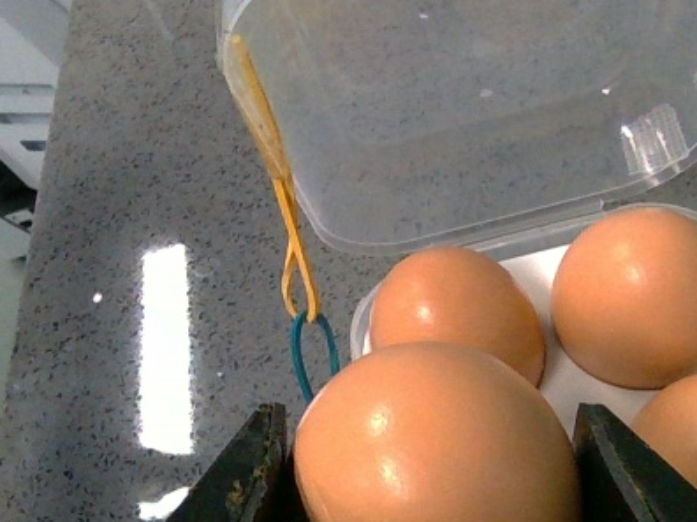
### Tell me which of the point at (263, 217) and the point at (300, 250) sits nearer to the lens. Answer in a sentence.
Of the point at (263, 217) and the point at (300, 250), the camera is closer to the point at (300, 250).

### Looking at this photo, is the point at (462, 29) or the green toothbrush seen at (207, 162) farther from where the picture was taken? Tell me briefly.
I don't see a green toothbrush.

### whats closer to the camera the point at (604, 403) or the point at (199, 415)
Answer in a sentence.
Checking the point at (604, 403) against the point at (199, 415), the one with less depth is the point at (604, 403).

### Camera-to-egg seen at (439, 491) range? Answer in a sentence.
The depth at the egg seen at (439, 491) is 0.08 meters.

